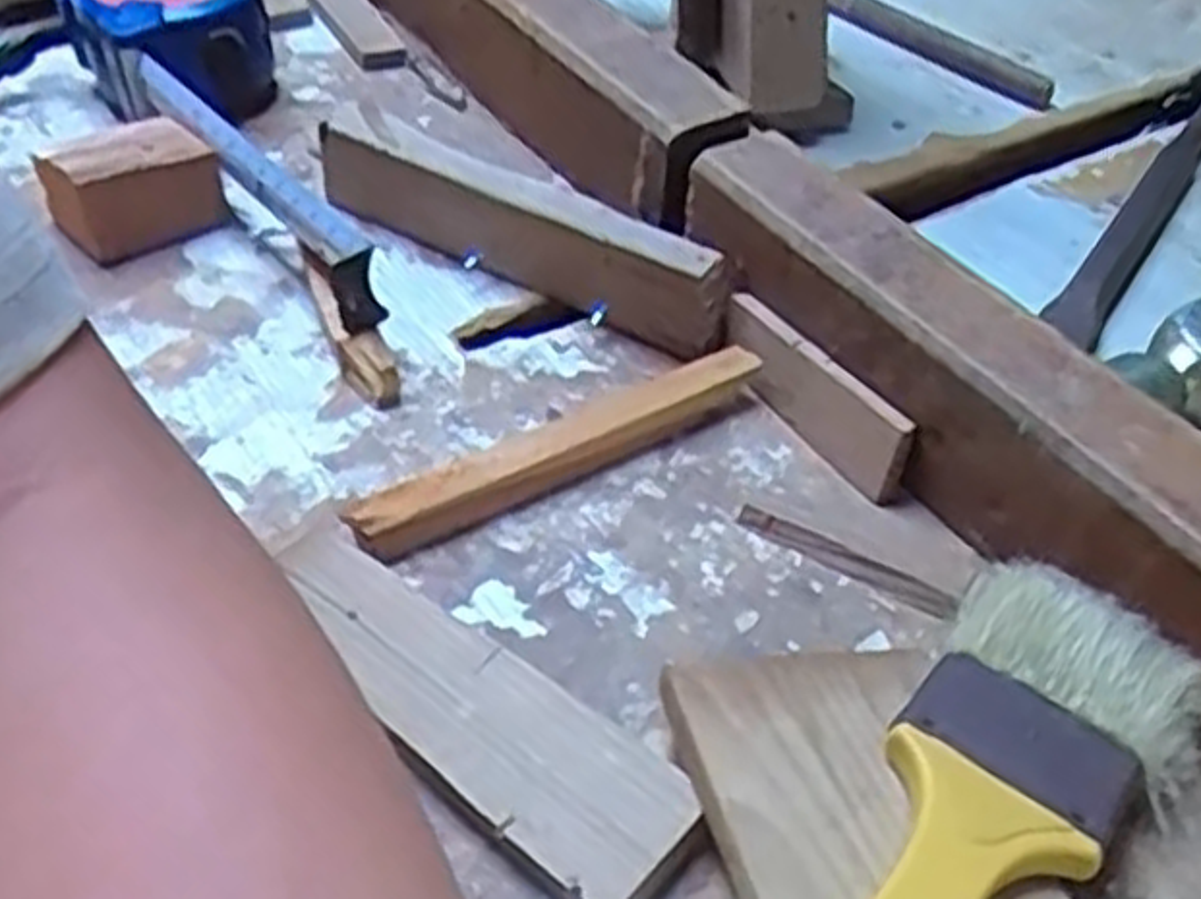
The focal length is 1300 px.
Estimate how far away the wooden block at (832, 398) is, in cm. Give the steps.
Edge pixels: (727, 331), (903, 471)
Physical size: about 6.1 cm
Apparent size = sqrt((903 - 727)^2 + (471 - 331)^2) = 225 px
Distance = focal length * physical size / apparent size = 1300 * 6.1 / 225 = 35.2 cm
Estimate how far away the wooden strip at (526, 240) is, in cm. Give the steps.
Edge pixels: (322, 147), (725, 316)
Physical size: about 13.1 cm
Apparent size = sqrt((725 - 322)^2 + (316 - 147)^2) = 437 px
Distance = focal length * physical size / apparent size = 1300 * 13.1 / 437 = 39.0 cm
